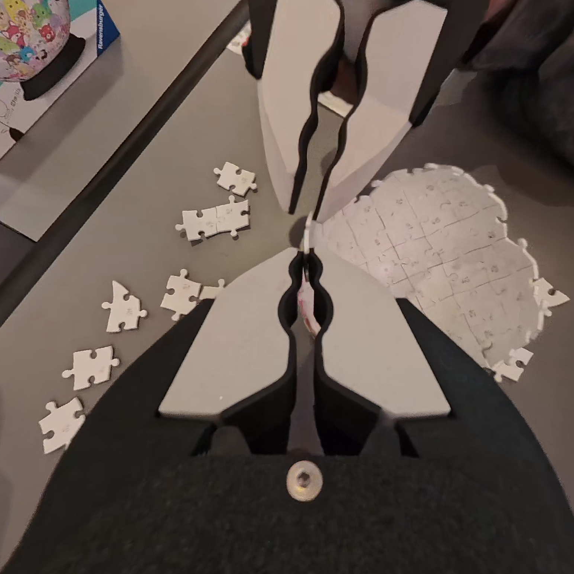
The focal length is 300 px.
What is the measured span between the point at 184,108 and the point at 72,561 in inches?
13.25

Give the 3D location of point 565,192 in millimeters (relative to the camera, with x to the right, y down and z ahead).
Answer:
(253, -85, 247)

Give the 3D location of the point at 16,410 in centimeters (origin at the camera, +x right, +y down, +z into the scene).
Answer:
(-19.7, 9.0, 24.2)

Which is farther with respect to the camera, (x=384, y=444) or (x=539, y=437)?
(x=539, y=437)

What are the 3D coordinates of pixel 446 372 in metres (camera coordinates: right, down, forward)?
(0.039, 0.020, 0.070)

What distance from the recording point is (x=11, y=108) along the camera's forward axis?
0.28 meters

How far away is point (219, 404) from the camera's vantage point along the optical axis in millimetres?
67

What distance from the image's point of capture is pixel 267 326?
86 millimetres

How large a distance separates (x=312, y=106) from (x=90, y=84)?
309 millimetres

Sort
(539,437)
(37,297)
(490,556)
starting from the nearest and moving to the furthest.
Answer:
(490,556)
(539,437)
(37,297)

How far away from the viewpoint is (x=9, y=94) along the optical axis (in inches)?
10.79

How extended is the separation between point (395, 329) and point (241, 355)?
4.2 centimetres

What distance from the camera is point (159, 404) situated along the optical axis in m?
0.07

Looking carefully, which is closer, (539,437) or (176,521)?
(176,521)

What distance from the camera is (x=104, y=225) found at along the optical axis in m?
0.27

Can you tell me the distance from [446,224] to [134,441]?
19.0 cm

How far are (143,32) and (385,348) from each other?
41.9 cm

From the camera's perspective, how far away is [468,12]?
0.334 ft

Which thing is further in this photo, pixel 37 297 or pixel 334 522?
pixel 37 297

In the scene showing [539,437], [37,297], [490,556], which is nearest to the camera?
[490,556]

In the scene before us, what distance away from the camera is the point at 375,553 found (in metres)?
0.04

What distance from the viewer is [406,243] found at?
19.9cm

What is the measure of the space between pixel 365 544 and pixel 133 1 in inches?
19.40
